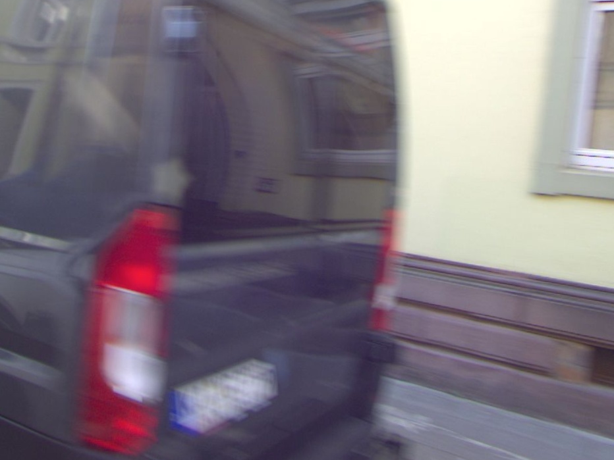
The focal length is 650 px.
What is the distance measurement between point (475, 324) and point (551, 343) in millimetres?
525

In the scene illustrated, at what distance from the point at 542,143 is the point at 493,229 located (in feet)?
2.35

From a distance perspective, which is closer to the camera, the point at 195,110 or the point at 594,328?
the point at 195,110

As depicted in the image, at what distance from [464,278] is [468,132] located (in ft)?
3.63

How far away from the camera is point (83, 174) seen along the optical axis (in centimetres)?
158

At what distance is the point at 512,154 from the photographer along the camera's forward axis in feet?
16.8

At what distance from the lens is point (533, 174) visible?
199 inches

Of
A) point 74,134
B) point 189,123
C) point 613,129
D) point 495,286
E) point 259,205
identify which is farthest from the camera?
point 613,129

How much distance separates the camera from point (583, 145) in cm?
505

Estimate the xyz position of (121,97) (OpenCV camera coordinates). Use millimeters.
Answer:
(-410, -282, 1391)

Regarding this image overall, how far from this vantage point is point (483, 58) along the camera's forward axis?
5.19 m

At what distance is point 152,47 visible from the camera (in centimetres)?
146

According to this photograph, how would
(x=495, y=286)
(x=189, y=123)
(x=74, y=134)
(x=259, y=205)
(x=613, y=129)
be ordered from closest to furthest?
1. (x=74, y=134)
2. (x=189, y=123)
3. (x=259, y=205)
4. (x=495, y=286)
5. (x=613, y=129)

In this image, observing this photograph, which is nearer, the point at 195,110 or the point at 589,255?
the point at 195,110

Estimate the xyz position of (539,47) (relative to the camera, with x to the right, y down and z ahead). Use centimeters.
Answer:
(175, -133, 502)

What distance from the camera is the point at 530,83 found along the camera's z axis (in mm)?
5054

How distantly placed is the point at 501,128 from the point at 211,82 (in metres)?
3.84

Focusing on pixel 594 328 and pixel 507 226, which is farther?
pixel 507 226

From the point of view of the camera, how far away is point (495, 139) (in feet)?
16.9

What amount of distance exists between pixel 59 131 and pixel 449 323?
4.09 metres

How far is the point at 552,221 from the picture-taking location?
4963 mm

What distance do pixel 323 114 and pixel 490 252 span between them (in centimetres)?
311

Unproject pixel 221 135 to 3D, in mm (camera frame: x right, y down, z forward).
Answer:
(-247, -262, 1844)
